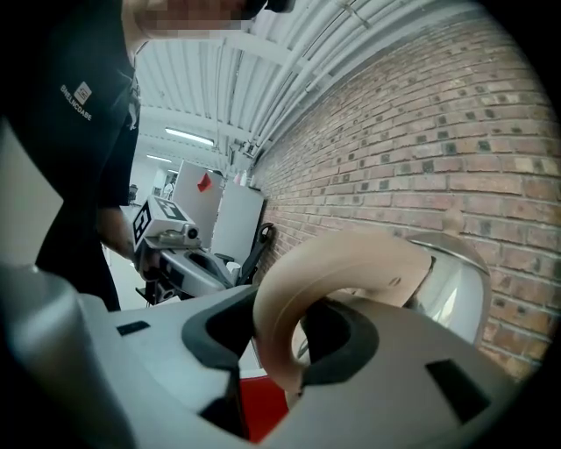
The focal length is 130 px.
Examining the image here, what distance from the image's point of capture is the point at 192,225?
200 mm

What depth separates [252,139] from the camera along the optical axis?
2127mm

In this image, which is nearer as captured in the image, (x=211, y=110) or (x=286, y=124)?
(x=286, y=124)

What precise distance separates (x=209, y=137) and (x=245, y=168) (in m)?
1.350

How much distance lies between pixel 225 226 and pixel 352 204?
4.188 feet

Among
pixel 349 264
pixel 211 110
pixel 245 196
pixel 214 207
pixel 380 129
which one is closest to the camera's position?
pixel 349 264

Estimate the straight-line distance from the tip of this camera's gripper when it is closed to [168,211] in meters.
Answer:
0.206

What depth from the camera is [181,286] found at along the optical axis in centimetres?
13.2

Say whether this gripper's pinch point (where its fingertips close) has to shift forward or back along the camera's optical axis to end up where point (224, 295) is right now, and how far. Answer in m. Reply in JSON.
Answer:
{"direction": "back", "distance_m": 0.030}

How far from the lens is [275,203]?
4.616ft

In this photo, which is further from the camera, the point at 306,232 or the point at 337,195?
the point at 306,232

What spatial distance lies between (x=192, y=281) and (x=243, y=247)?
144.1 cm

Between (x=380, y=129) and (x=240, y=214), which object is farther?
(x=240, y=214)

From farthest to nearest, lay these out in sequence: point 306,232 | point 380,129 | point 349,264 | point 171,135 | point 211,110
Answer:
point 171,135
point 211,110
point 306,232
point 380,129
point 349,264

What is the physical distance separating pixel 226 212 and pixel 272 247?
25.56 inches

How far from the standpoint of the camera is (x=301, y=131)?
1224mm

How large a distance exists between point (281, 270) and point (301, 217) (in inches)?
33.40

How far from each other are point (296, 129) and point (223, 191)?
112.4 cm

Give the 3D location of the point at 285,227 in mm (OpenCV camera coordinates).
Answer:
(37, 49, 1085)

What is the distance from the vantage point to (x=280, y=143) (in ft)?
6.067

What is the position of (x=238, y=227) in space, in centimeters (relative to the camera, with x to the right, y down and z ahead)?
(-48.1, 6.9, 147.7)

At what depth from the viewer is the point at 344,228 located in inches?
22.00

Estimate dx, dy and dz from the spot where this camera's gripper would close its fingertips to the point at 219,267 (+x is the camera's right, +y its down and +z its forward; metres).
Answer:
(-0.087, 0.018, 0.080)

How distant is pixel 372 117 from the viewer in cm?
48.2

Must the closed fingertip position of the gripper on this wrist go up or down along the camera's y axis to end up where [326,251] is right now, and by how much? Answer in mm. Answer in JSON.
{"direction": "up", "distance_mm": 37}

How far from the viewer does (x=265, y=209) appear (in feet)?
5.619

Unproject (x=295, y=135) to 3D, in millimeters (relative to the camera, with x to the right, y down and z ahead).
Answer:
(170, -980, 1351)
